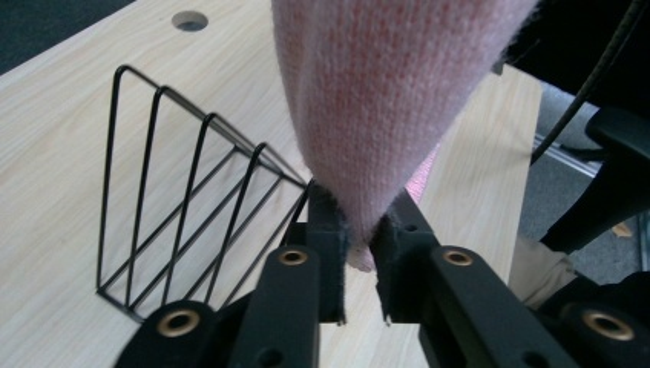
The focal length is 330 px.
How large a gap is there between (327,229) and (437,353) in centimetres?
3.6

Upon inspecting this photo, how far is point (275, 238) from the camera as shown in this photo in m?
0.336

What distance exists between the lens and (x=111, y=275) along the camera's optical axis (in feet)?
0.957

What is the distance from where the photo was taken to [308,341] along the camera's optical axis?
5.1 cm

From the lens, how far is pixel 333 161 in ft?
0.270

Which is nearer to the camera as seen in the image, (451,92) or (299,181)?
(451,92)

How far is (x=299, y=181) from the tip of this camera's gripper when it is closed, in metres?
0.263

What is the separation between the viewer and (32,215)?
306 millimetres

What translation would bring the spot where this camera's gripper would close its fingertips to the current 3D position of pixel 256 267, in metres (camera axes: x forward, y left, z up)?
(0.205, 0.075, -0.072)

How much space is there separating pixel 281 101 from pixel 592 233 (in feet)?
1.786

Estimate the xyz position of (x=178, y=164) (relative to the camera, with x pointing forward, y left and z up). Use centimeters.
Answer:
(35.8, 15.8, 2.1)

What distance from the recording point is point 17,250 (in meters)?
0.288

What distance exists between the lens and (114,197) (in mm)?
328

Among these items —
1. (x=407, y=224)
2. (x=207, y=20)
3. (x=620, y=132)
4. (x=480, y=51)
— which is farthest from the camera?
(x=207, y=20)

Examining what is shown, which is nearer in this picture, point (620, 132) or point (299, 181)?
point (299, 181)

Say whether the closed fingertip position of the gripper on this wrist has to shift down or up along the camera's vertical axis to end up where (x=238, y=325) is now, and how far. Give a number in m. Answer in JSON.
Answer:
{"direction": "down", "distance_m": 0.020}

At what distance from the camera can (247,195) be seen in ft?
1.161

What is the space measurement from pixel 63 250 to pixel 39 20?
156.1cm

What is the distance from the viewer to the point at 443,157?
0.430 m

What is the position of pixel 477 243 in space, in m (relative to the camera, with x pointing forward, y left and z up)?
(0.374, -0.172, -0.066)

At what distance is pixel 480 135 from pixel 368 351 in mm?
325

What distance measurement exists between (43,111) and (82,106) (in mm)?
36

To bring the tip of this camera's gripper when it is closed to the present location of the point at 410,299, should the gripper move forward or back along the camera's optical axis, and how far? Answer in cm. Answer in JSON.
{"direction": "back", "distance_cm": 3.0}

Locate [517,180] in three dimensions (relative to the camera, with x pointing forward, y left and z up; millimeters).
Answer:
(432, -251, 5)

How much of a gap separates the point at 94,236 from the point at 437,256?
33.4 cm

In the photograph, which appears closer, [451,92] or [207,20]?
[451,92]

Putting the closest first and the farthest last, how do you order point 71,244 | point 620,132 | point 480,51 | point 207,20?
point 480,51 → point 71,244 → point 620,132 → point 207,20
